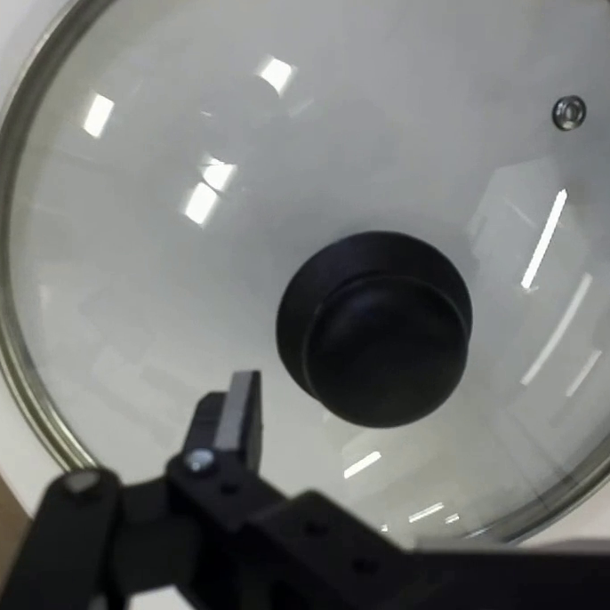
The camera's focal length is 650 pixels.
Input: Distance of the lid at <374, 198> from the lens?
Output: 22.5 centimeters
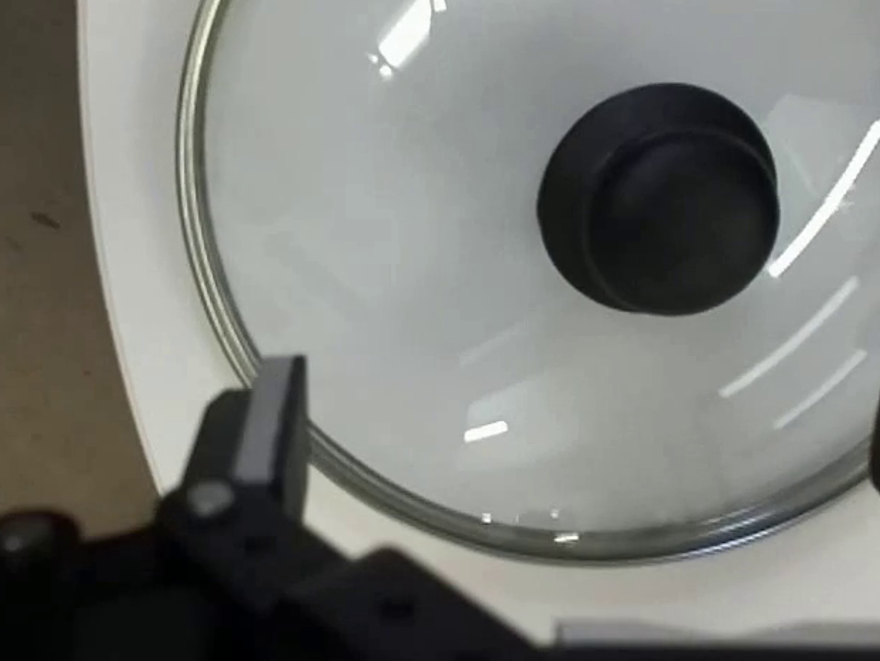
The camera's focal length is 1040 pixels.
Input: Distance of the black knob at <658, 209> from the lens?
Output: 23.3 centimeters
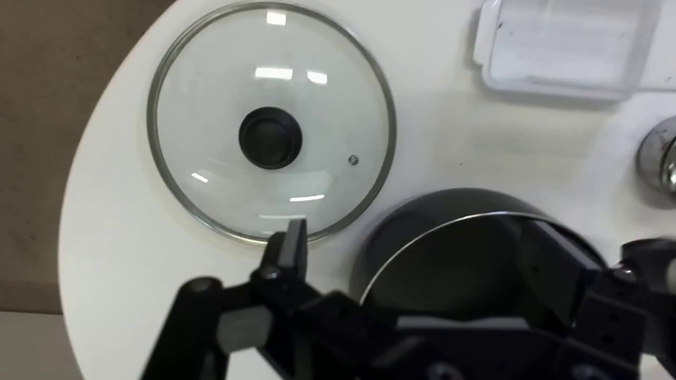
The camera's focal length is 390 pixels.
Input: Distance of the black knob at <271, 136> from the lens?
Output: 33.5 centimeters
